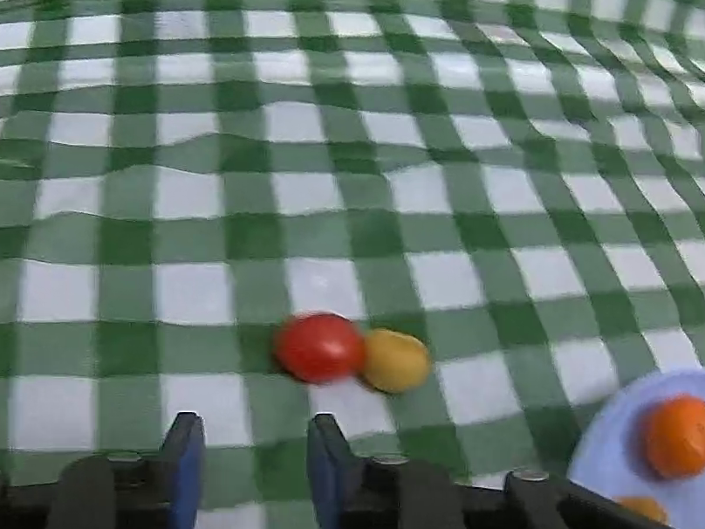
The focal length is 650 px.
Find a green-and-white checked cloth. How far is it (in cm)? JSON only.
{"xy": [540, 33], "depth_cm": 47.4}
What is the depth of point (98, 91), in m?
0.37
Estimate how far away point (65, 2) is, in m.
0.42
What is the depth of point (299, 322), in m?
0.27
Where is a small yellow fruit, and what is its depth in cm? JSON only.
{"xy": [395, 360], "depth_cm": 26.5}
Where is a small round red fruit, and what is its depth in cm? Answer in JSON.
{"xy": [318, 349], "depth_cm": 26.2}
